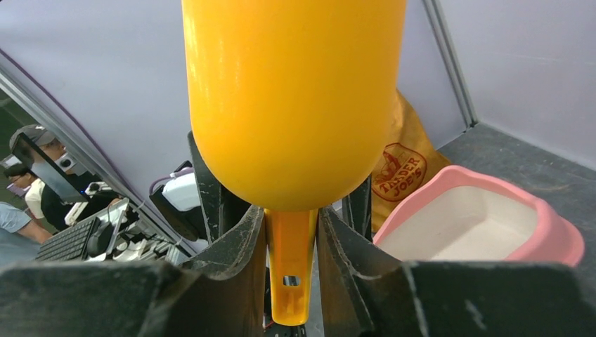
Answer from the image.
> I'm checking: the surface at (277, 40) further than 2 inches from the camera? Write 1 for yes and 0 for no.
1
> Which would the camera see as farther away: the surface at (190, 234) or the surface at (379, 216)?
The surface at (379, 216).
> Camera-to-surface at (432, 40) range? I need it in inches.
33.9 inches.
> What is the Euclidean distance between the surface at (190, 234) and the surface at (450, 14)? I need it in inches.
32.6 inches.
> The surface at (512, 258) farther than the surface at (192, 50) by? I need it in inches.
13.7 inches.
